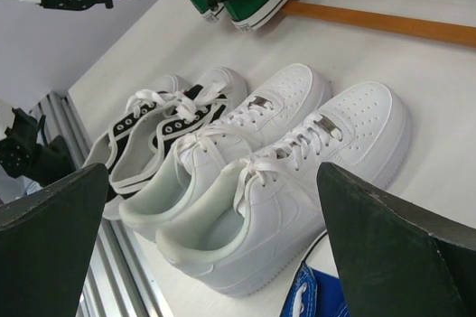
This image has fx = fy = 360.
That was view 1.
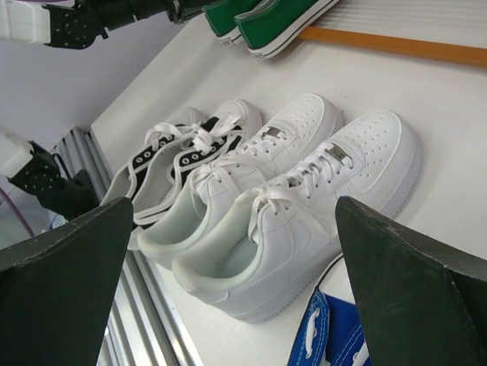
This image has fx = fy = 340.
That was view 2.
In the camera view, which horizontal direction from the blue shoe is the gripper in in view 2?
left
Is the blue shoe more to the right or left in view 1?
right
